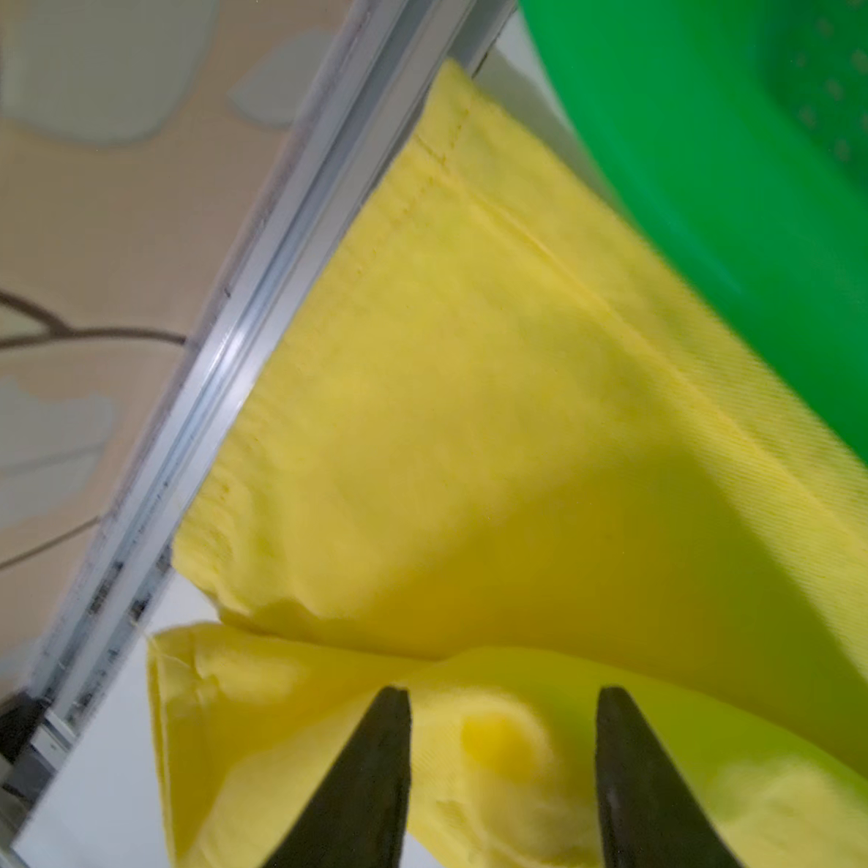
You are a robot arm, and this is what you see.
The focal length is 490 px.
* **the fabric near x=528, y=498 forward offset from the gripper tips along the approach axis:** 80mm
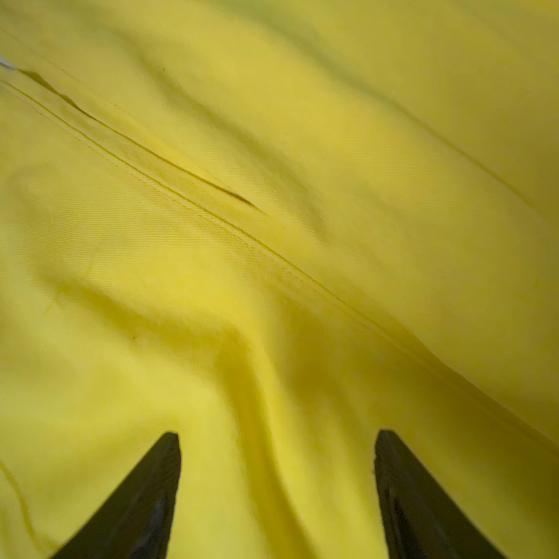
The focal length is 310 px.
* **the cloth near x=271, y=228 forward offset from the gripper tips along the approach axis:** 88mm
